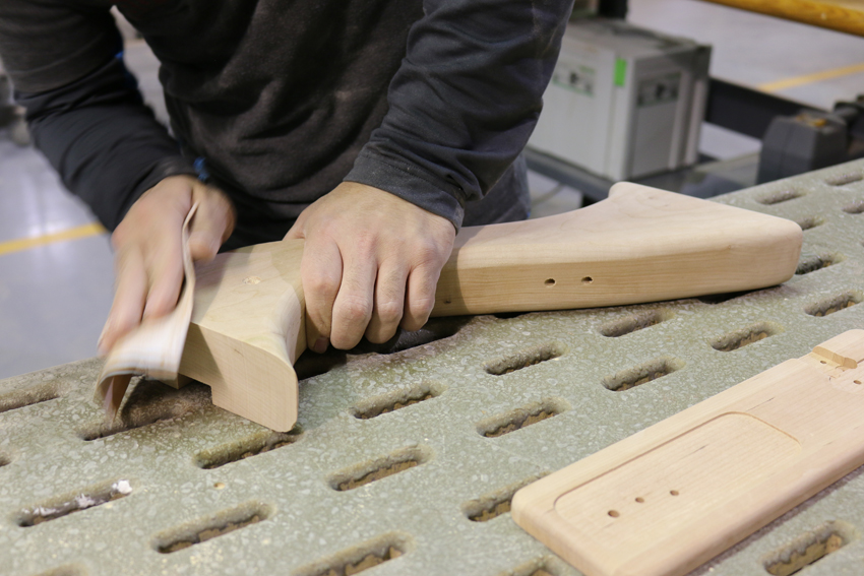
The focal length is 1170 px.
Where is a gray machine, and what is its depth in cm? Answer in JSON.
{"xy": [624, 100], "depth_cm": 178.3}
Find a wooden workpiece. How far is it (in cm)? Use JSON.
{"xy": [489, 279], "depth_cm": 83.9}
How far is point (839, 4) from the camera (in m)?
1.415
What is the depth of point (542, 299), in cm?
84.9
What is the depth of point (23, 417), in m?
0.746
